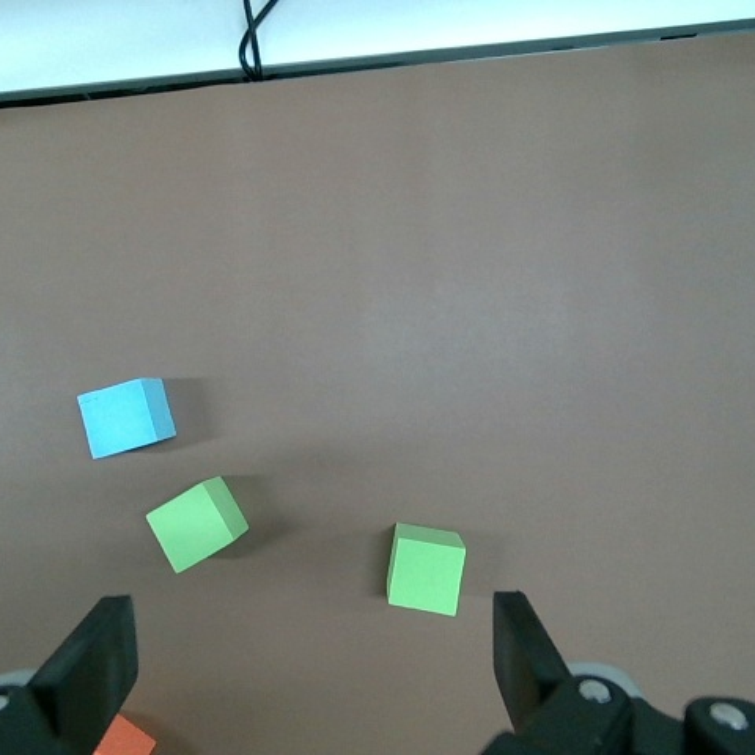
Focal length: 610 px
gripper opening for the light blue block: 76 mm
the light blue block observed depth: 534 mm
